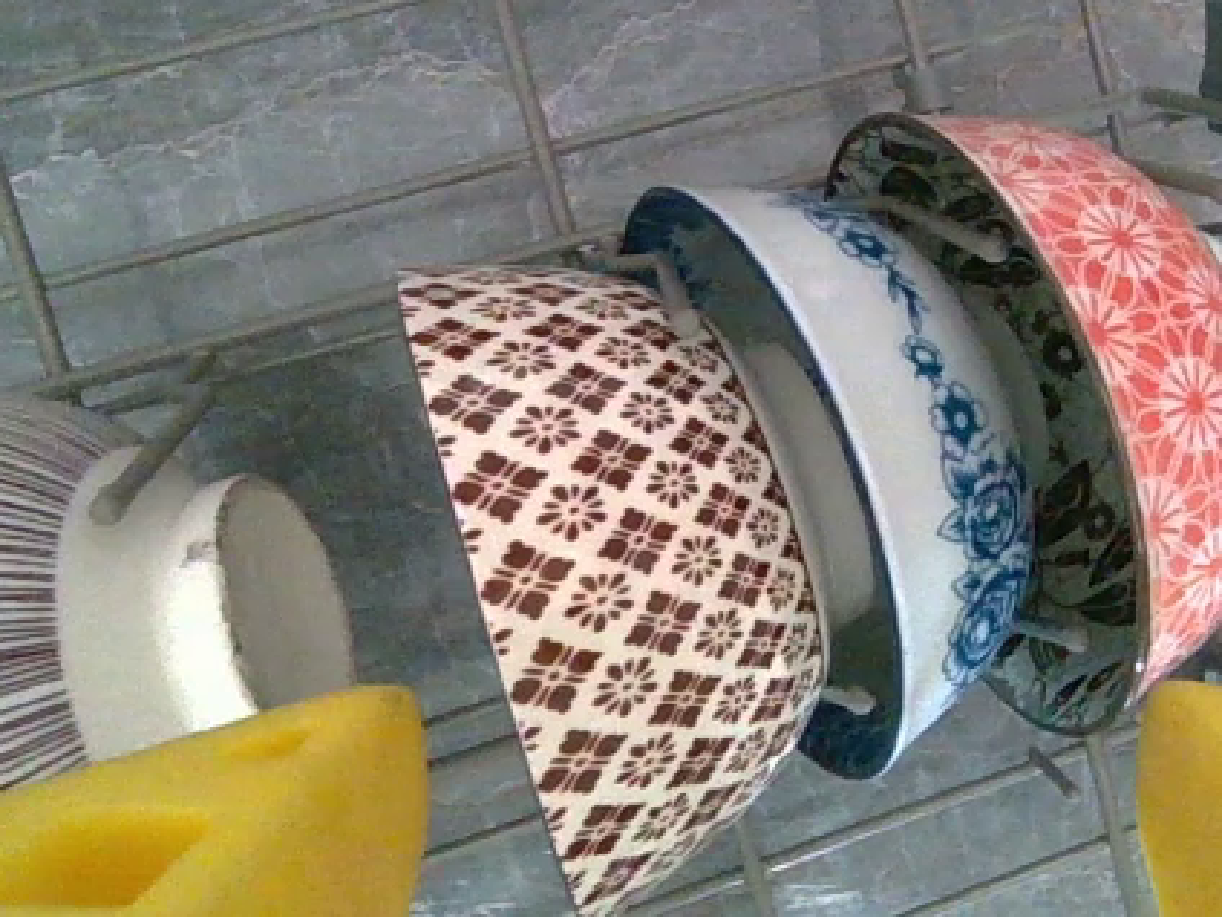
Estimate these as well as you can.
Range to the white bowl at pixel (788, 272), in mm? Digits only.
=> 176
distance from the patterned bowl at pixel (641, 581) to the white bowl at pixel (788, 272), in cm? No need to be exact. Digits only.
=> 5
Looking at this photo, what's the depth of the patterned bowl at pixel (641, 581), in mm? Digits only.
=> 152
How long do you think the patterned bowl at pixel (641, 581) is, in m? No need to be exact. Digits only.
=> 0.09
